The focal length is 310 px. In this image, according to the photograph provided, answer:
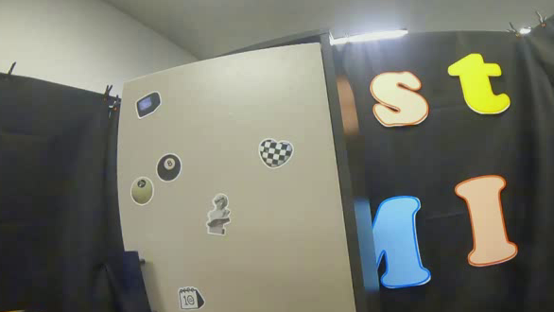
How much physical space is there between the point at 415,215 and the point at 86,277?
116.8 cm

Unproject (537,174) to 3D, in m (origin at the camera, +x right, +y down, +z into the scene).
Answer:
(0.767, 0.022, 0.660)

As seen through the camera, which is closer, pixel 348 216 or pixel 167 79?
pixel 348 216

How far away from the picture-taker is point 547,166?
63.2cm

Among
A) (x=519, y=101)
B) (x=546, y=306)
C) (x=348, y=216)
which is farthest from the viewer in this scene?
(x=519, y=101)

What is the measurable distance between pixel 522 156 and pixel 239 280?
2.903ft

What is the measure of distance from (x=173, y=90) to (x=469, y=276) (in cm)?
89.9

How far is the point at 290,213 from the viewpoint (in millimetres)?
400

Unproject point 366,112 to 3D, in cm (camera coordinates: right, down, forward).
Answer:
(27.1, -15.9, 91.1)

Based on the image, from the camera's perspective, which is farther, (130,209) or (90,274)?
(90,274)

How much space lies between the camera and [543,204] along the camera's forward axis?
2.005 feet

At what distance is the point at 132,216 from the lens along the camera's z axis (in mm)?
510

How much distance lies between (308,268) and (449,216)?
0.572 metres

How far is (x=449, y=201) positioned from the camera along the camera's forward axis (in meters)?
0.750

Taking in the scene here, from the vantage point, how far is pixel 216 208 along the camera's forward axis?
448 millimetres

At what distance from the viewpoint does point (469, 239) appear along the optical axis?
693 millimetres

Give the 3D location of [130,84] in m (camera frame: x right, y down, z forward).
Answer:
(-0.319, -0.185, 0.587)

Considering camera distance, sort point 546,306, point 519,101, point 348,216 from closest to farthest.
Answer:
point 348,216
point 546,306
point 519,101

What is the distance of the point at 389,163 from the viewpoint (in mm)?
838

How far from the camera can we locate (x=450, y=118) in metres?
0.839

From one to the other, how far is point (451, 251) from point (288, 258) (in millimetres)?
578

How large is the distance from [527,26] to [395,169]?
3.257ft

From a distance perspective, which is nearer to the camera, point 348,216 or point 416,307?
point 348,216
